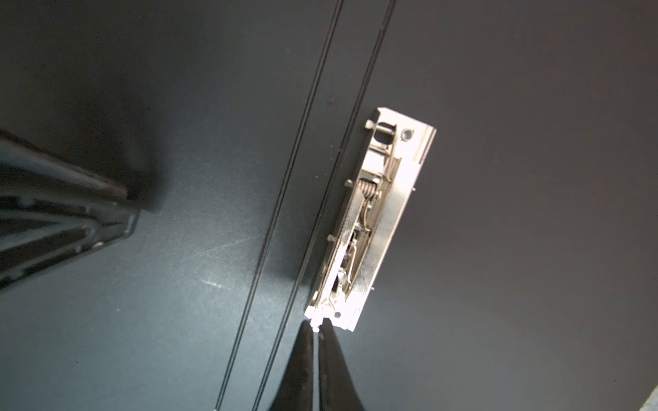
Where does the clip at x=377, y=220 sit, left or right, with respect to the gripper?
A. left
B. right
B
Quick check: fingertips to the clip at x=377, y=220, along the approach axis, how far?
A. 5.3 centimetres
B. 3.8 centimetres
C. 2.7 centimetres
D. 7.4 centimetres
C
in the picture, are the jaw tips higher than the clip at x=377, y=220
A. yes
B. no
B
